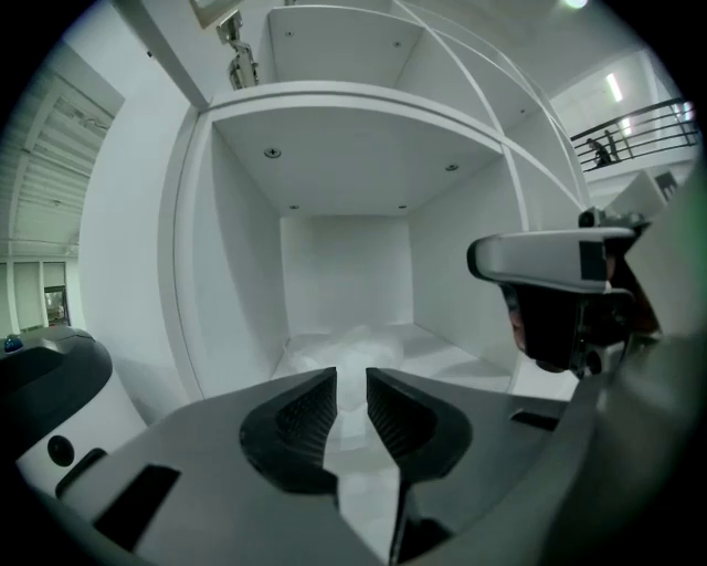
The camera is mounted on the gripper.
the point at (x=204, y=271) distance to camera - 8 centimeters
d(the point at (x=317, y=303), the point at (x=369, y=176)) - 24 centimeters
camera range gap the point at (x=317, y=303) over the point at (x=481, y=299) - 15 centimeters
the point at (x=379, y=308) camera depth - 35 centimeters
farther item, the point at (x=383, y=171) vs the point at (x=442, y=220) - the point at (x=442, y=220)
measured depth of the point at (x=369, y=176) - 17 centimeters
